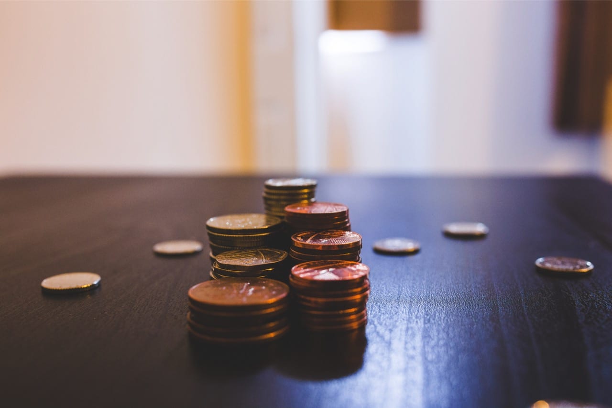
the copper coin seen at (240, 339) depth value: 8 in
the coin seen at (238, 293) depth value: 9 in
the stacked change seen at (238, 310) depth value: 8 in
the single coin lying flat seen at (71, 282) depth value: 11 in
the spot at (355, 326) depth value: 9 in
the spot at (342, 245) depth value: 10 in
